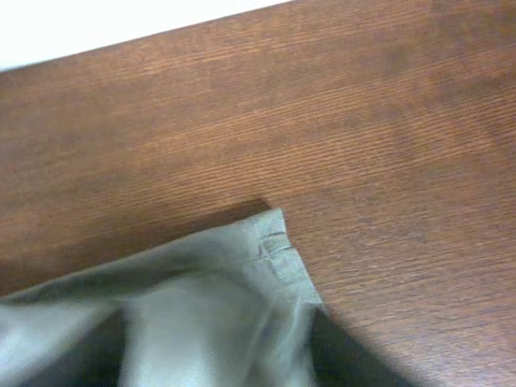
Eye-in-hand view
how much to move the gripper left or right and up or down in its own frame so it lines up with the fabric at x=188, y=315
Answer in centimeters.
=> 1.8 centimetres left, then 8.3 centimetres down
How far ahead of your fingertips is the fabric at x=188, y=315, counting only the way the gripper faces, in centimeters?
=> About 8.8 centimetres
